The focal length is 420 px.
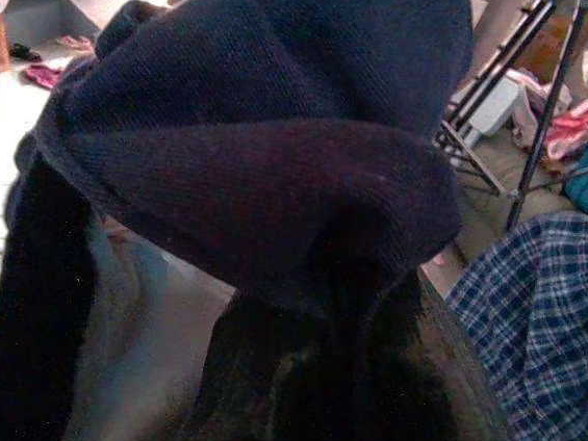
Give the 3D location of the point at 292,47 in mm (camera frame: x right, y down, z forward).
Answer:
(0, -26, 63)

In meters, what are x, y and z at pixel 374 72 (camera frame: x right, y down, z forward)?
(0.012, -0.022, 0.062)

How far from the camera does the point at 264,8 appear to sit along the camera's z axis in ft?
0.201

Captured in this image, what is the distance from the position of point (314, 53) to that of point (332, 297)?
0.036 metres

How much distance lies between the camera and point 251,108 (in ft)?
0.199

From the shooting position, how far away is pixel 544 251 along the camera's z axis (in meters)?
0.362

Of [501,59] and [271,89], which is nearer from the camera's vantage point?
[271,89]

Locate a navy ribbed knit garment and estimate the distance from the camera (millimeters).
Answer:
[259,129], 58 millimeters

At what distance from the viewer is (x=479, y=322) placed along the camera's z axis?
414mm

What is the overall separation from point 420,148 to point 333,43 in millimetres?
20

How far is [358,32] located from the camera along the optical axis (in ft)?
0.202

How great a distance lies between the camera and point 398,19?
64 mm

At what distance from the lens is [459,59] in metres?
0.071

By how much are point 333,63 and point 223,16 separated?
17 mm

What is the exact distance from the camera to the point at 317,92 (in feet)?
0.203

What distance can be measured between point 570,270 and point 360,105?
356mm

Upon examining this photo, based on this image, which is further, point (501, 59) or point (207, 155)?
point (501, 59)
